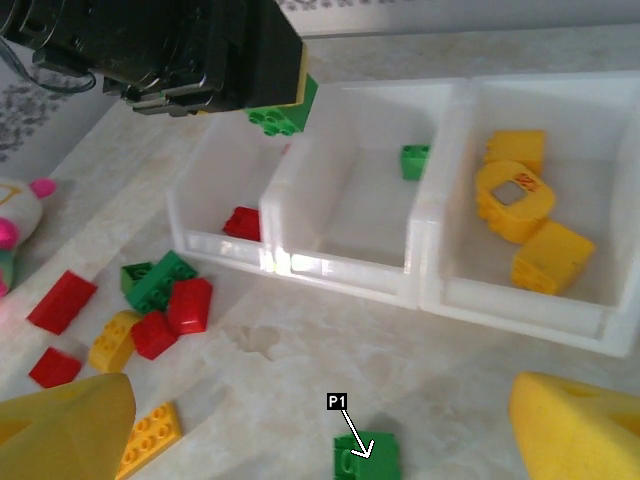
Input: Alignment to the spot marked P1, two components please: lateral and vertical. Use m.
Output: 0.028 right, 0.146 down
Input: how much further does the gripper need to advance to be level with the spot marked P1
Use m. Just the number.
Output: 0.088
